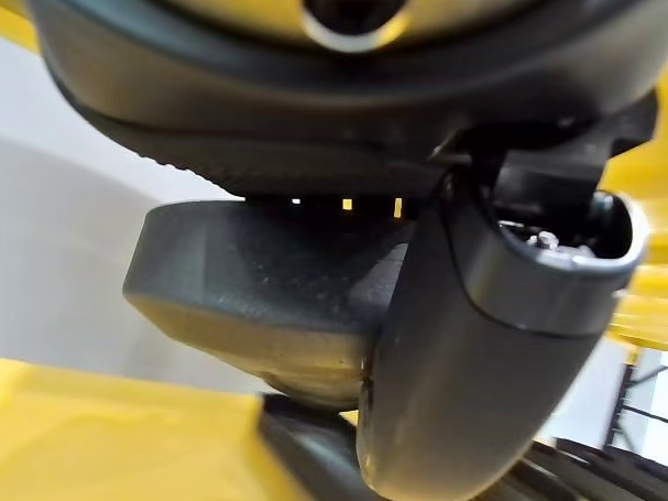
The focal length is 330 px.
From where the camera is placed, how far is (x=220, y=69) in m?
0.052

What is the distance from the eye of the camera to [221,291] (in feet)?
0.288

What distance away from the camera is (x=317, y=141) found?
62 millimetres

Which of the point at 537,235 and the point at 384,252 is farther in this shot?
the point at 384,252

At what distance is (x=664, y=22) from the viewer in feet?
0.145

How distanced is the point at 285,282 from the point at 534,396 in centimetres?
6.2

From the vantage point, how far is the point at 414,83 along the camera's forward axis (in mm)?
51

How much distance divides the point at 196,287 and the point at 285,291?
0.024 meters

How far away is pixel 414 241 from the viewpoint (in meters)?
0.072

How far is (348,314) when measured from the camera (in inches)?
3.24

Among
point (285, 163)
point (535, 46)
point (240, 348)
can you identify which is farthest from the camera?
point (240, 348)

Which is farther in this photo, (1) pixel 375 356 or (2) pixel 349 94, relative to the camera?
(1) pixel 375 356

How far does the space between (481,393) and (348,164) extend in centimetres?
5.5

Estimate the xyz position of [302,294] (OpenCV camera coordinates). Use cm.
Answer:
(-0.8, 1.1, 8.5)

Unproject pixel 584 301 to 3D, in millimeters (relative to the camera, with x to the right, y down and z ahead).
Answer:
(44, 9, 56)

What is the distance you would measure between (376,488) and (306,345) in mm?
55

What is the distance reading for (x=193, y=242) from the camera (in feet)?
0.305

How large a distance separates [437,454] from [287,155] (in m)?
0.079

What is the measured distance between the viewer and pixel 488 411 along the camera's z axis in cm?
7.0

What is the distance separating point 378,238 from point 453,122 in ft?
0.123

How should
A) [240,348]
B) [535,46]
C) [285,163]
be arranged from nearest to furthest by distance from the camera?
[535,46] < [285,163] < [240,348]

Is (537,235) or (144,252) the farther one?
(144,252)

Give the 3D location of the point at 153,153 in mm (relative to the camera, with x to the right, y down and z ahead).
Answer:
(-36, -19, 68)
